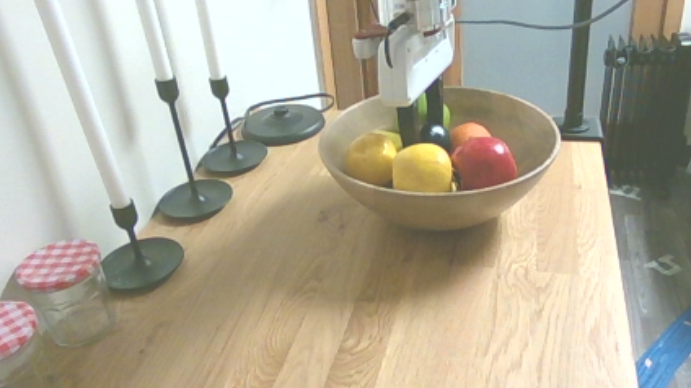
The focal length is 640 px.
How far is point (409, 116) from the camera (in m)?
0.78
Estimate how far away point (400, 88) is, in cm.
72.2
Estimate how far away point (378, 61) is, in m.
0.72
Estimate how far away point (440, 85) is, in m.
0.86
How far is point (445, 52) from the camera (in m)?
0.85
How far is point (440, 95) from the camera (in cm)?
86.3
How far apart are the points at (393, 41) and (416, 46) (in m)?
0.04
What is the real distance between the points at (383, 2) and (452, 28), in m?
0.14
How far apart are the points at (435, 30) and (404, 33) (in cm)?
5.4
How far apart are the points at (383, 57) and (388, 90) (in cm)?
3.7
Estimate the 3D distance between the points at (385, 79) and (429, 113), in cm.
16.7
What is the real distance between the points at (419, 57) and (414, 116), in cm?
7.0
